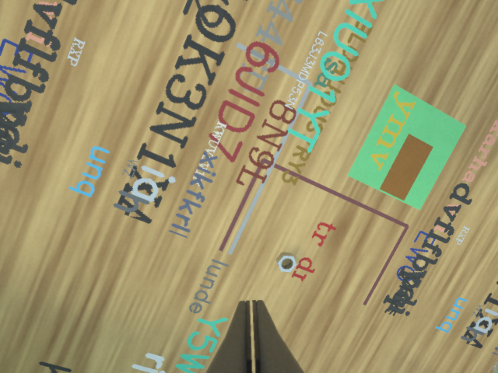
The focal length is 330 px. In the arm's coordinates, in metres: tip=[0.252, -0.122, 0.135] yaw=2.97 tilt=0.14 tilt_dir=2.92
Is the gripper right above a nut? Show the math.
Nut: pixel (289, 266)
Spot straight below the gripper: (234, 249)
Gap right in the image ≈ 0.030 m
Gap up in the image ≈ -0.012 m
Image right, in the arm's axes = (cos(yaw), sin(yaw)) = (cos(2.97), sin(2.97)) = (-0.985, 0.171)
Image up, in the arm's axes = (-sin(yaw), cos(yaw)) = (-0.171, -0.985)
Move = gap right × image right + gap up × image up = 0.030 × (-0.985, 0.171) + (-0.012) × (-0.171, -0.985) = (-0.027, 0.017) m
New position = tip + move = (0.252, -0.122) + (-0.027, 0.017) = (0.225, -0.105) m
Length of the move = √((-0.027)² + 0.017²) = 0.032 m
Lined up (within 0.02 m)? 0.032 ≥ 0.02, so no
